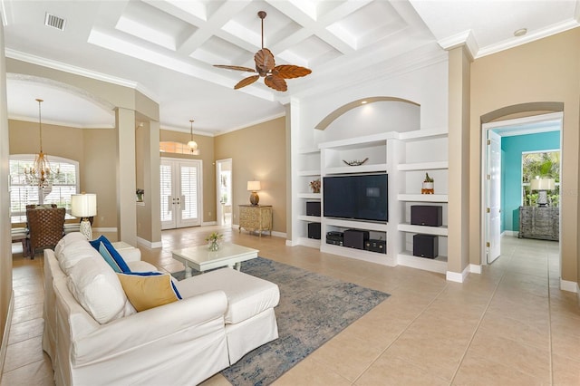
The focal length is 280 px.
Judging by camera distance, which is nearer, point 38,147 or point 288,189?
point 288,189

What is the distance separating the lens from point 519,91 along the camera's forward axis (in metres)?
3.76

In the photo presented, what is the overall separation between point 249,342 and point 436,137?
4.00 metres

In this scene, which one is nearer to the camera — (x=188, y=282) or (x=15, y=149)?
(x=188, y=282)

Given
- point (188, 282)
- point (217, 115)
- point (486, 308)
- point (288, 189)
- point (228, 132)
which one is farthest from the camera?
point (228, 132)

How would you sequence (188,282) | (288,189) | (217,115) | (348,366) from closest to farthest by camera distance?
(348,366), (188,282), (288,189), (217,115)

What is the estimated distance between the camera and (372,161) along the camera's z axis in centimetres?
543

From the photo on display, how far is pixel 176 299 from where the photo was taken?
6.06 ft

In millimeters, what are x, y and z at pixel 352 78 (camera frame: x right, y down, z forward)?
(1119, -2067, 5031)

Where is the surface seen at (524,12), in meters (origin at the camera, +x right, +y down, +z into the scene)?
(2.67, -2.06, 3.19)

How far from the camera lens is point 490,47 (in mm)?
3924

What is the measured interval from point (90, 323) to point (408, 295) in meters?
3.19

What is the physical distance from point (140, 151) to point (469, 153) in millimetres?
8393

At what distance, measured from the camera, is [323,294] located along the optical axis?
11.3 ft

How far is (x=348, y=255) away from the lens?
520 cm

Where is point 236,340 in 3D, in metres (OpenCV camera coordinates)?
(-0.40, 1.09, 2.07)

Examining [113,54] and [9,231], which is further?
[113,54]

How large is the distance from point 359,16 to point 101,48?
3557mm

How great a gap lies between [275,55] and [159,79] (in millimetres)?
2154

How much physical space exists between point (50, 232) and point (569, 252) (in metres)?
8.29

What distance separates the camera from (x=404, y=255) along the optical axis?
463 cm

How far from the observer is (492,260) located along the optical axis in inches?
188

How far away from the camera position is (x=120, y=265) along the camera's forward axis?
2232 mm
